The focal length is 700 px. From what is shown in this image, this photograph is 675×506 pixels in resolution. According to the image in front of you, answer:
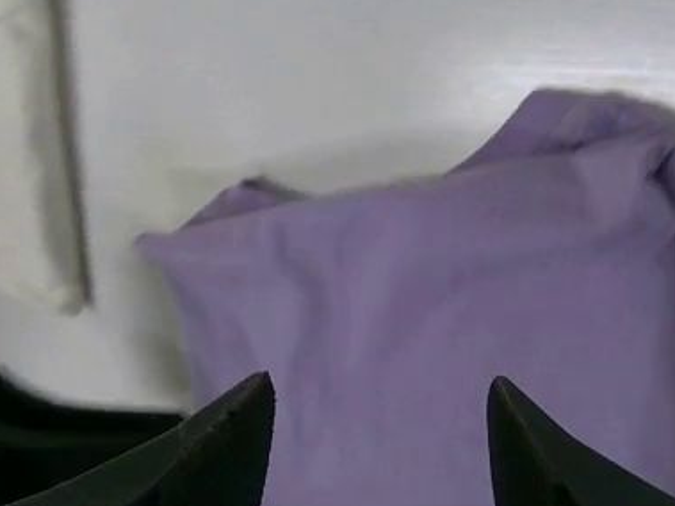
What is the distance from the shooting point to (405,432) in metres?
0.307

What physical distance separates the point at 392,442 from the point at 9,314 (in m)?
0.423

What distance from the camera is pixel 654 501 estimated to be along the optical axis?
78 millimetres

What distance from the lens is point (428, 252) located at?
0.261 m

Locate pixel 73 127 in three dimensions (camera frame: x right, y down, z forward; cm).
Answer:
(-16.7, -7.9, 47.0)

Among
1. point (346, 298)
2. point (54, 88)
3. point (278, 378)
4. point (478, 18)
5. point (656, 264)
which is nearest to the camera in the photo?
point (656, 264)

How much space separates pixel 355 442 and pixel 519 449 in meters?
0.238

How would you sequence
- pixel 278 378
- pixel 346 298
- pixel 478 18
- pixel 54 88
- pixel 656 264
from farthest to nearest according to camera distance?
pixel 54 88
pixel 278 378
pixel 346 298
pixel 478 18
pixel 656 264

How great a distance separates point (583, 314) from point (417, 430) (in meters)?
0.099

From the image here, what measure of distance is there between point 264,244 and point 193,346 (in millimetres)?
86

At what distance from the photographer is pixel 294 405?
350 mm

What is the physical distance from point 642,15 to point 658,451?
0.151 meters

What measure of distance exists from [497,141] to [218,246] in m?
0.142

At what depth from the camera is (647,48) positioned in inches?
8.74

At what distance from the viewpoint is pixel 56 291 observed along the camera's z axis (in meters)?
0.503

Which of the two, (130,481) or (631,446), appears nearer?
(130,481)

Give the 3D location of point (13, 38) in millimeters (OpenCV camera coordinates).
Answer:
(-193, -128, 446)

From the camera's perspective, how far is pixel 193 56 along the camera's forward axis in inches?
14.74

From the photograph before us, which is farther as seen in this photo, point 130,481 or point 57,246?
point 57,246

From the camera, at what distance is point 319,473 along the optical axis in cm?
35.5

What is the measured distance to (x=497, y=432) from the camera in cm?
12.7

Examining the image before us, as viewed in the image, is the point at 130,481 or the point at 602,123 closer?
the point at 130,481

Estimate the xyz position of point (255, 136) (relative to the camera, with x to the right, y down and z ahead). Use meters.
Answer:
(-0.040, -0.057, 0.356)
